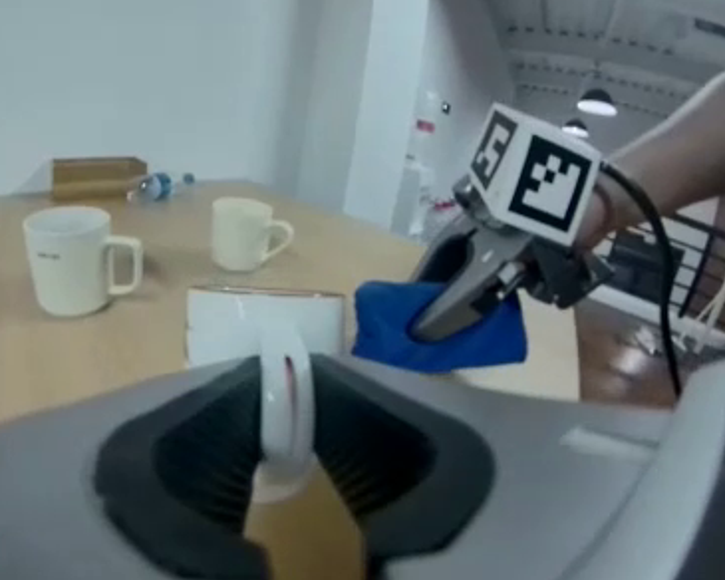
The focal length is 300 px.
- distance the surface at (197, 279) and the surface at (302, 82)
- 1001 millimeters.
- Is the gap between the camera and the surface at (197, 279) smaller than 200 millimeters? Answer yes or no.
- No.
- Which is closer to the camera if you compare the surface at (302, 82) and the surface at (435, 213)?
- The surface at (302, 82).
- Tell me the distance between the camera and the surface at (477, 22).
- 2419 millimeters.
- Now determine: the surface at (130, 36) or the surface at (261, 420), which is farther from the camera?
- The surface at (130, 36).
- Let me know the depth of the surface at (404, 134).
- 1317 millimeters.
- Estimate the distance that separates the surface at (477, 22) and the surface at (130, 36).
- 3466 millimeters.
